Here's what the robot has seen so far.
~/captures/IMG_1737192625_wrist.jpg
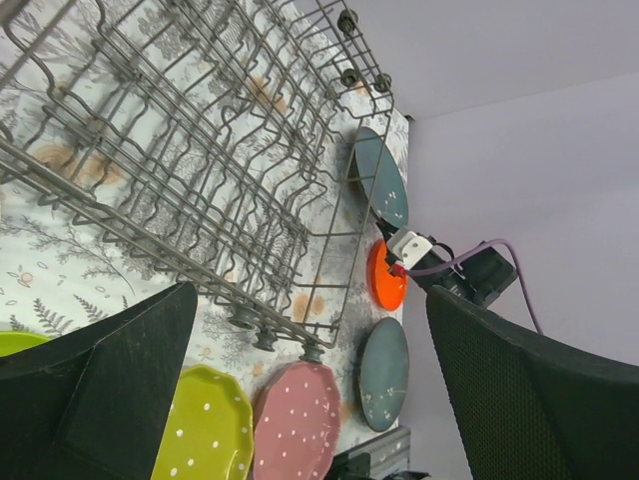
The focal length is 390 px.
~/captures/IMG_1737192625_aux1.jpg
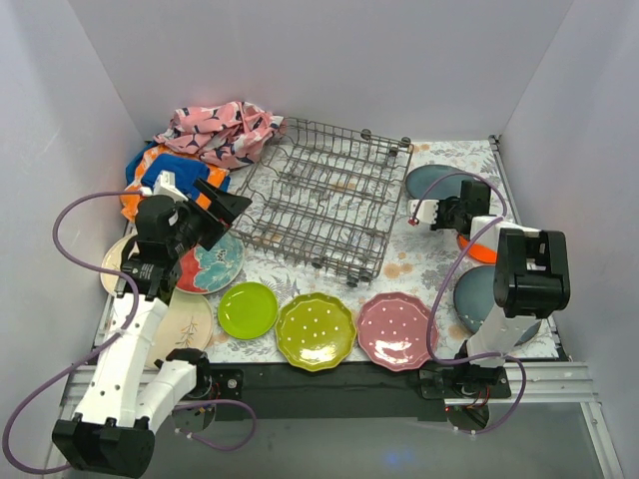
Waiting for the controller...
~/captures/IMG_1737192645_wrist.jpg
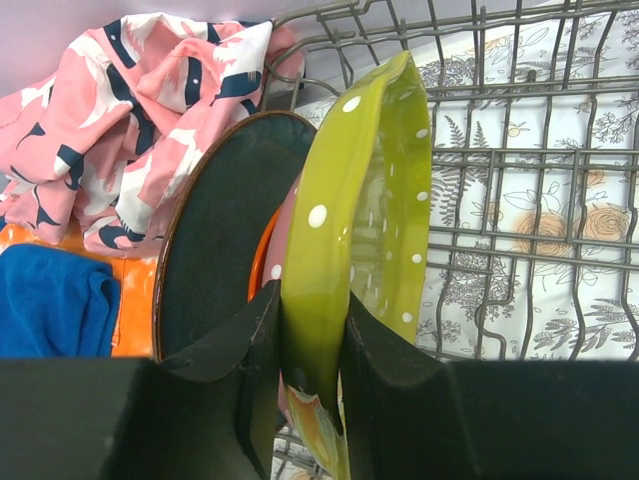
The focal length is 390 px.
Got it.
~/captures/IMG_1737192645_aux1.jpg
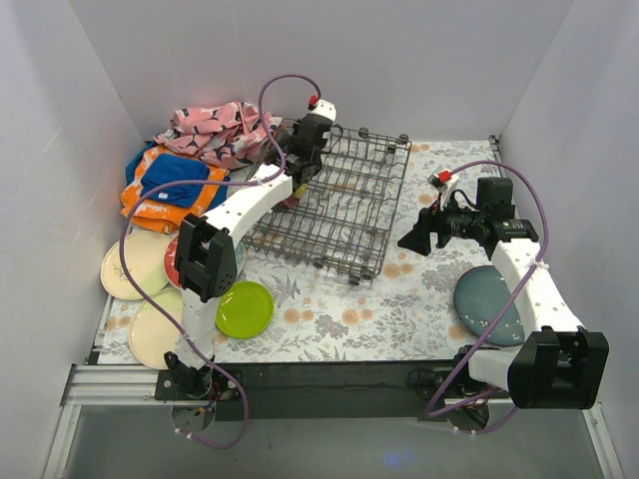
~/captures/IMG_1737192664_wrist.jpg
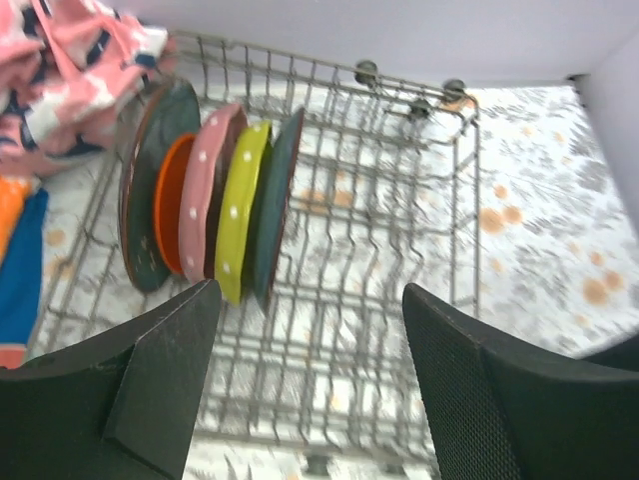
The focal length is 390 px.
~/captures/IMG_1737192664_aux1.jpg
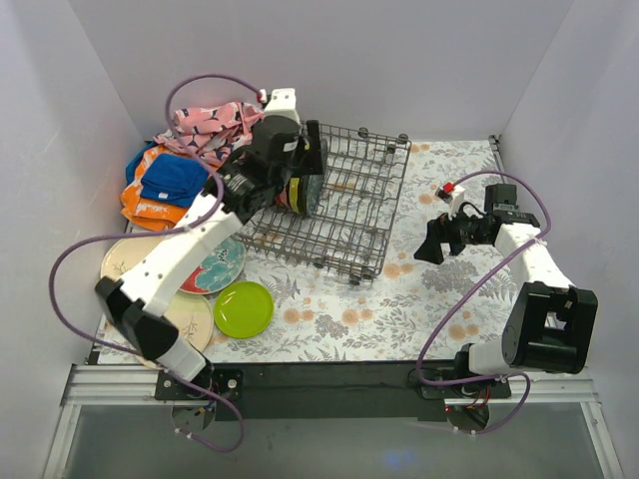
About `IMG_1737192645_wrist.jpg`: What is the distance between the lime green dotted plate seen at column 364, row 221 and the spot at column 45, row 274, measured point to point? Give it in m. Around 0.349 m, point to point.
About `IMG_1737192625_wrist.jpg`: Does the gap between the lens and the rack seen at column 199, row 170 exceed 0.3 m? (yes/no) Yes.
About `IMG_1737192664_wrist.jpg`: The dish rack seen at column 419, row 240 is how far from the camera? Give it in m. Approximately 0.542 m.
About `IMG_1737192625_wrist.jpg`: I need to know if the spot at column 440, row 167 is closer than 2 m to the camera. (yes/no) Yes.
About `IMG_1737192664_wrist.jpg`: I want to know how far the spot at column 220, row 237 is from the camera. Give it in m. 0.326 m, roughly.
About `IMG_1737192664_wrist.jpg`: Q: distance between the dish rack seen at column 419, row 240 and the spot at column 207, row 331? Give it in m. Approximately 0.448 m.
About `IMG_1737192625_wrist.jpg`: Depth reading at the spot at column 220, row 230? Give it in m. It's 0.464 m away.
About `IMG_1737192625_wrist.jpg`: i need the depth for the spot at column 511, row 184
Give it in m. The spot at column 511, row 184 sits about 0.839 m away.
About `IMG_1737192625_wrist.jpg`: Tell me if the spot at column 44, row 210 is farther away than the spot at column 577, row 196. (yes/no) No.
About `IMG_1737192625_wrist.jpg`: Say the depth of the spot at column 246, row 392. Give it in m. 0.494 m.
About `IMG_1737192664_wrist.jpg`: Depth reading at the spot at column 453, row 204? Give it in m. Roughly 0.563 m.
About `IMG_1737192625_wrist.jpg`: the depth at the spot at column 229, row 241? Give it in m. Around 0.480 m.
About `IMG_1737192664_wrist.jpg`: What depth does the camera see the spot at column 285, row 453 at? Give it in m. 0.434 m from the camera.
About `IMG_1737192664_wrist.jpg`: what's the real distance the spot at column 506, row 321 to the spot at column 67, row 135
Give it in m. 0.579 m
